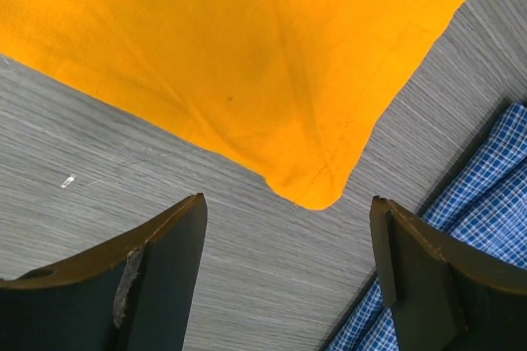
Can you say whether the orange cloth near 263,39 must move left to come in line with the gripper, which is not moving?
no
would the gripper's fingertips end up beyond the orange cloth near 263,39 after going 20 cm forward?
yes
